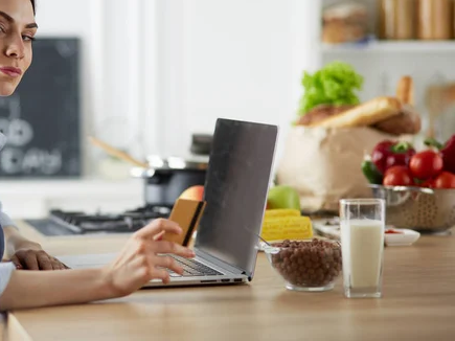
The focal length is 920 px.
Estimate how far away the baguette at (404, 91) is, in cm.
318.7
